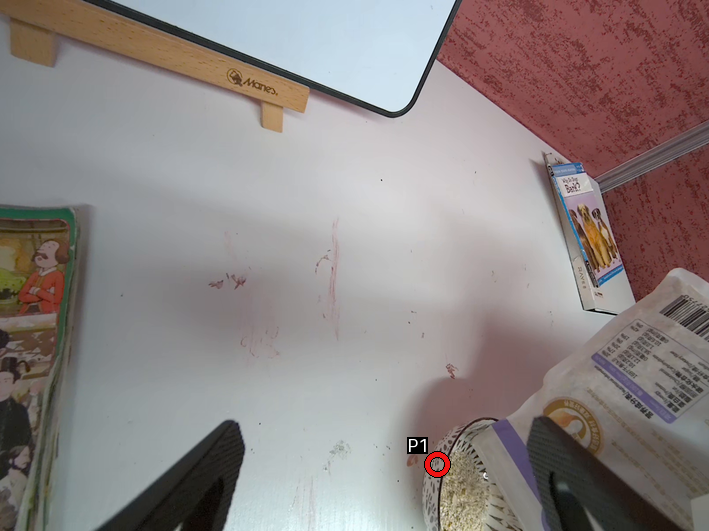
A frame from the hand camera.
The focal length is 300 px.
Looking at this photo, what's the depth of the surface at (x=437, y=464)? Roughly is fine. 23 cm
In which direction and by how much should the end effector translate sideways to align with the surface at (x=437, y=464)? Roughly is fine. Right: 4 cm
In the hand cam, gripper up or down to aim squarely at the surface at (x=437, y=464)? Down
